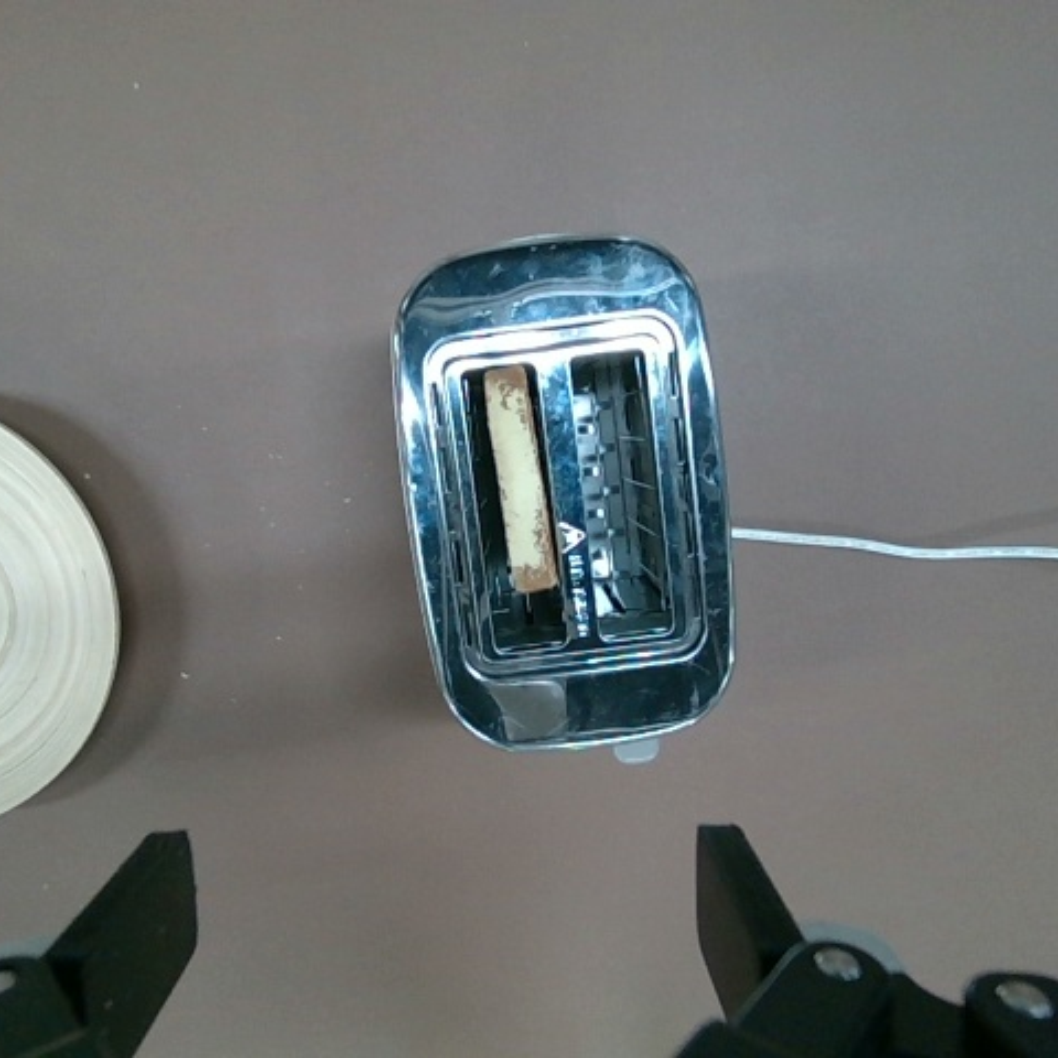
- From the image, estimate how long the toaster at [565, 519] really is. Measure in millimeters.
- Maybe 246 mm.
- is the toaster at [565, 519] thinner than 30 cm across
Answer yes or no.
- yes
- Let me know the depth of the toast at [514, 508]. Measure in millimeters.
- Depth: 412 mm.
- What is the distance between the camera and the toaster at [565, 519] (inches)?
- 16.1 in.
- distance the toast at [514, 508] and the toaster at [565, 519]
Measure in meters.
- Around 0.025 m, point to point.
